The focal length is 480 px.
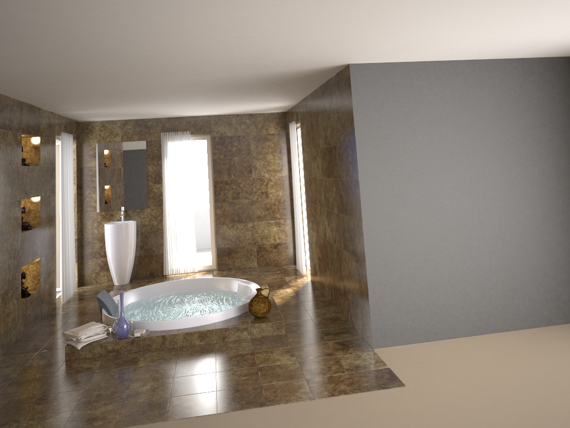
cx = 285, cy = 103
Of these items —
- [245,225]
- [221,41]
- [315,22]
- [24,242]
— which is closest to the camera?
[315,22]

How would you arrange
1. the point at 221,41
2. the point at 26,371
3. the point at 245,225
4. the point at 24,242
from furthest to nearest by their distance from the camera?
the point at 245,225 → the point at 24,242 → the point at 26,371 → the point at 221,41

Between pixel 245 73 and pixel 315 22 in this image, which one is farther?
pixel 245 73

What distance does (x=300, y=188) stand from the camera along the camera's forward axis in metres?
7.85

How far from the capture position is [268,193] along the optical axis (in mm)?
7960

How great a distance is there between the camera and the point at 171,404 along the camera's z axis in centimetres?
337

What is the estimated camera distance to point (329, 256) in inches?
219

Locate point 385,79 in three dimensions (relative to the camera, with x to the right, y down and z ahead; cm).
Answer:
(93, -22, 448)

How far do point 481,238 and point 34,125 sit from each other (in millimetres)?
5025

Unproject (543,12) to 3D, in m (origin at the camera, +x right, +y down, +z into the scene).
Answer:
(1.71, -0.60, 3.18)

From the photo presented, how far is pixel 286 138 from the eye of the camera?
8126mm

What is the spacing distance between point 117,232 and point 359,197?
4.34 metres

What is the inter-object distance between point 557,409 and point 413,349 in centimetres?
126

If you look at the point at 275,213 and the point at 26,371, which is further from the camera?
the point at 275,213

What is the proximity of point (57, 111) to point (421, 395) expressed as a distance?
5296 millimetres

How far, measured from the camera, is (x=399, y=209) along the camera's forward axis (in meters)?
4.33

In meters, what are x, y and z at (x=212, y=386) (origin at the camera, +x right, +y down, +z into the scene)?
(-0.54, 2.13, 3.62)

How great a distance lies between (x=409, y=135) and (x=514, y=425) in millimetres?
2269

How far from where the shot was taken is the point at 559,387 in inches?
129

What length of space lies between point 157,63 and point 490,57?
308cm

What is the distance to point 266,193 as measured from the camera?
796 centimetres

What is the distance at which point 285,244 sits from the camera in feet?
25.9

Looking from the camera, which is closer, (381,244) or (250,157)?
(381,244)
